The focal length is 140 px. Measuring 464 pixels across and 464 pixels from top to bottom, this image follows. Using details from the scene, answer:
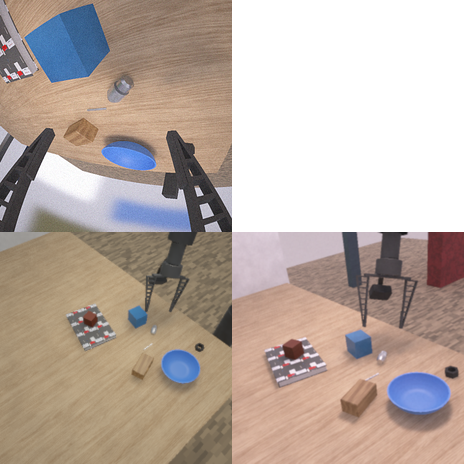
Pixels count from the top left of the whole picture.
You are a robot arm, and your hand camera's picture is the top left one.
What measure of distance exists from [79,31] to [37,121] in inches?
13.72

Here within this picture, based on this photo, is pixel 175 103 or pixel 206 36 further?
pixel 175 103

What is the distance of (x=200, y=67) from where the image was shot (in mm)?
107

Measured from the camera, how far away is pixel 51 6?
98 millimetres

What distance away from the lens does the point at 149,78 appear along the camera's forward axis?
0.14 m

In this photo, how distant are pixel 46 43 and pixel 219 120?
0.21m

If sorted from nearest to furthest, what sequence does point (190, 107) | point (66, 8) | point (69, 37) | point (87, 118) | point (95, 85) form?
point (69, 37) → point (66, 8) → point (190, 107) → point (95, 85) → point (87, 118)

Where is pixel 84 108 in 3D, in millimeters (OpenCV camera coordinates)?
(-53, -12, 225)

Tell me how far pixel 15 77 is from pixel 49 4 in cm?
15.0

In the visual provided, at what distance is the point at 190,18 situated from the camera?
0.08m

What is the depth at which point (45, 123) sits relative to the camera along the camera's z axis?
0.34 m

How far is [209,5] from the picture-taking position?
61mm

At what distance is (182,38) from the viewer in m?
0.09

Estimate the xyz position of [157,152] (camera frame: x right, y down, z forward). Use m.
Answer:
(0.086, 0.075, 0.265)

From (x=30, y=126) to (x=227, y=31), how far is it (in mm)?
548

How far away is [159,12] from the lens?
83mm

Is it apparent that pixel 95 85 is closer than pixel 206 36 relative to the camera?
No
